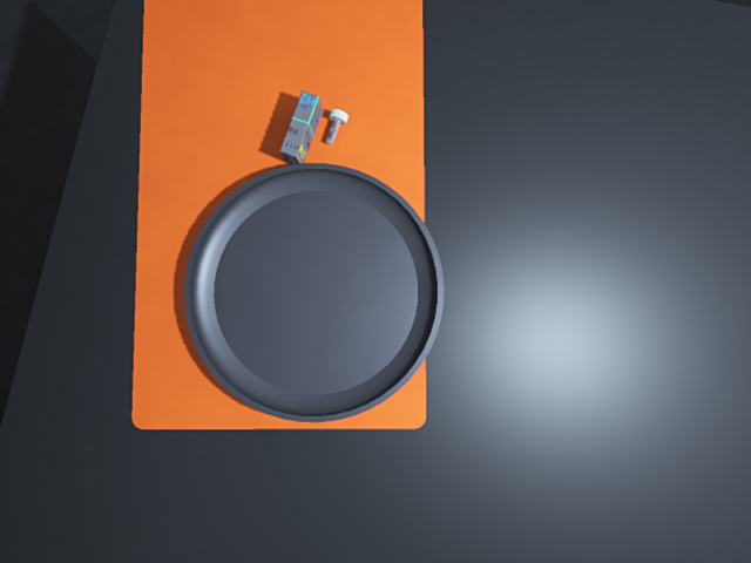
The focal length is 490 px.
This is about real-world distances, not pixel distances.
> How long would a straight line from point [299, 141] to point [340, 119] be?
42 mm
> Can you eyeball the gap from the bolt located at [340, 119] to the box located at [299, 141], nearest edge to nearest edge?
8 mm
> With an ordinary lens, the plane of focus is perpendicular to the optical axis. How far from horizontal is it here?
4 deg
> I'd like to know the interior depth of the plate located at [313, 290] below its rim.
13 mm
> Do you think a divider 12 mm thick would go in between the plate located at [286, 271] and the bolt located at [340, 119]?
yes
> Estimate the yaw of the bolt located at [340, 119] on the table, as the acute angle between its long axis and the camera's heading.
18 deg
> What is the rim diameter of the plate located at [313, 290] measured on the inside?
190 mm
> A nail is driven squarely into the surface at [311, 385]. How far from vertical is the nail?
0 deg
